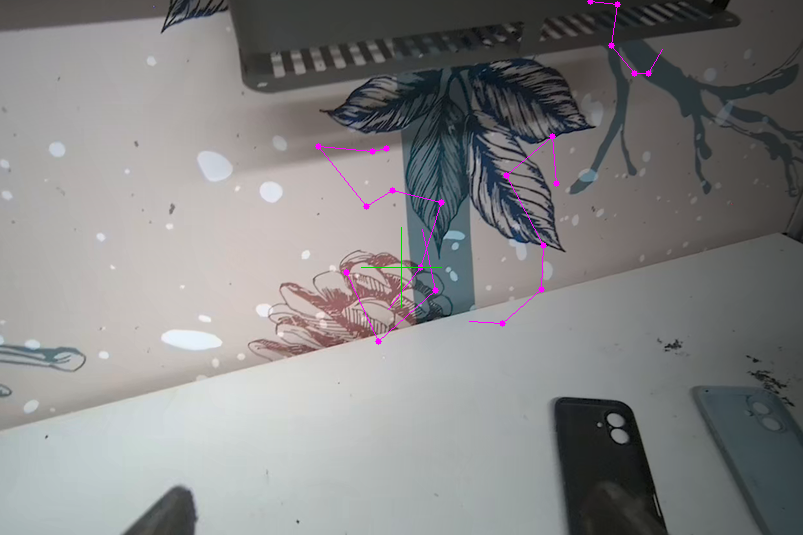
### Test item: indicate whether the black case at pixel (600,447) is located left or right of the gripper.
right

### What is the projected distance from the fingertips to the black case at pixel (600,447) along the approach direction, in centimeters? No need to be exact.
23

